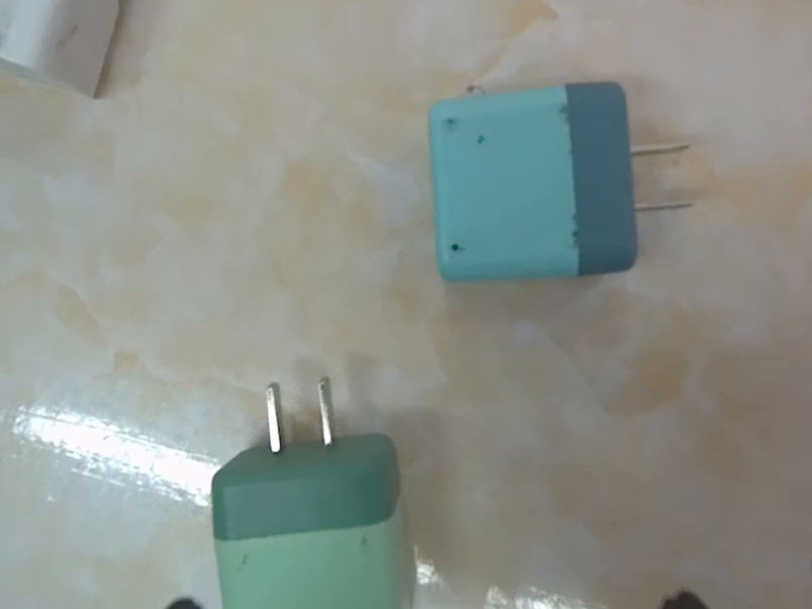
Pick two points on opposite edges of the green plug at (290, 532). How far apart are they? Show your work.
Real size ≈ 3.9 cm
Edge pixels: (216, 541), (401, 521)
Size in pixels = √((401 − 216)² + (541 − 521)²) = 186 px
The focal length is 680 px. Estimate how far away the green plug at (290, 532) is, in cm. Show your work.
Depth = focal length × real size / size in pixels = 680 × 3.9 / 186 = 14.3 cm
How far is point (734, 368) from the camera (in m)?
0.173
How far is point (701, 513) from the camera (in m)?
0.171
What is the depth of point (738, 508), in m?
0.171
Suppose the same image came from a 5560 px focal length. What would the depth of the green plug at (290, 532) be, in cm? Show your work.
Depth = focal length × real size / size in pixels = 5560 × 3.9 / 186 = 116.6 cm
